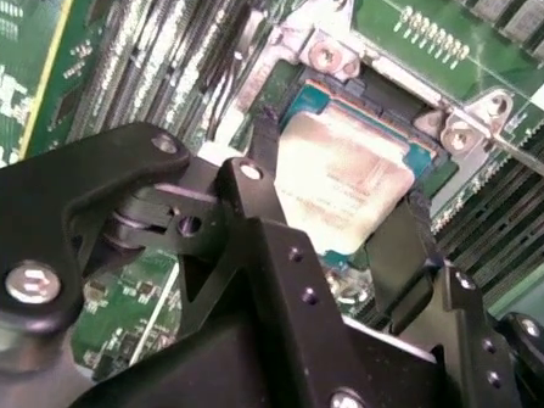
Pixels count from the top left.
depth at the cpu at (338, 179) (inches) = 5.7
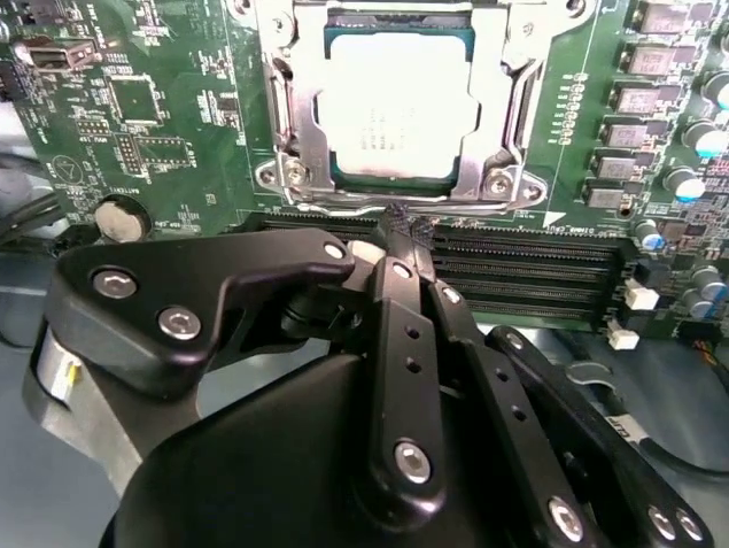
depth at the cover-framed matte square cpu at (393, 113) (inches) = 5.4
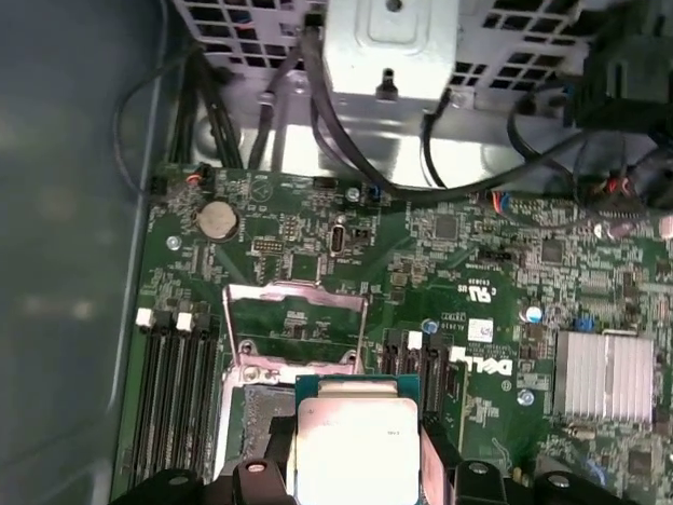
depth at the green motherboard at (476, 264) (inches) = 9.1
